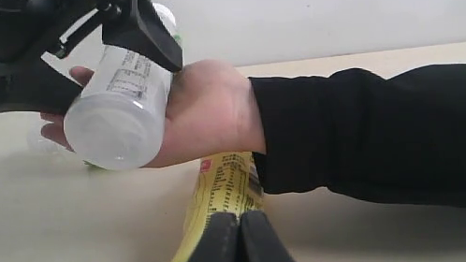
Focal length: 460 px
Relative to my fingers, the black sleeve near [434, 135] is on my right.
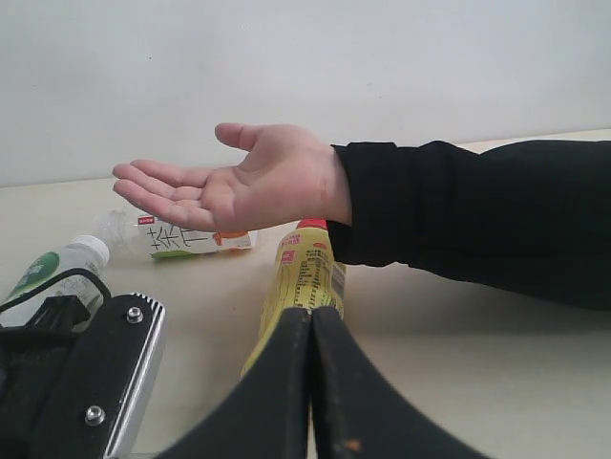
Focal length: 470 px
Relative to my fingers, the green label near [41, 270] is on my left.
